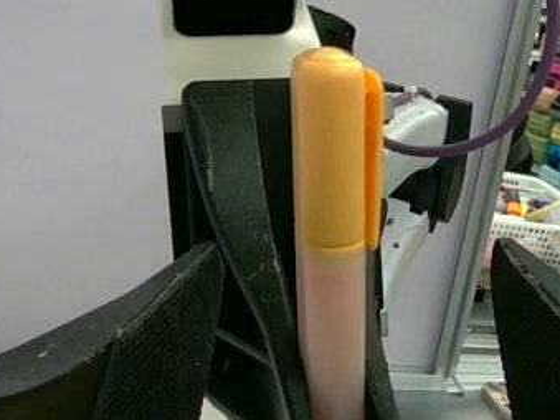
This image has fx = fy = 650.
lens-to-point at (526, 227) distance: 40 inches
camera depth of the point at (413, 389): 34 inches
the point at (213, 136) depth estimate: 8 inches
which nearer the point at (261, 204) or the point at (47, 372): the point at (47, 372)
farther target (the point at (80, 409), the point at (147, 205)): the point at (147, 205)
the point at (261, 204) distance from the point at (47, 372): 4 inches
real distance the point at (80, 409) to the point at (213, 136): 5 inches
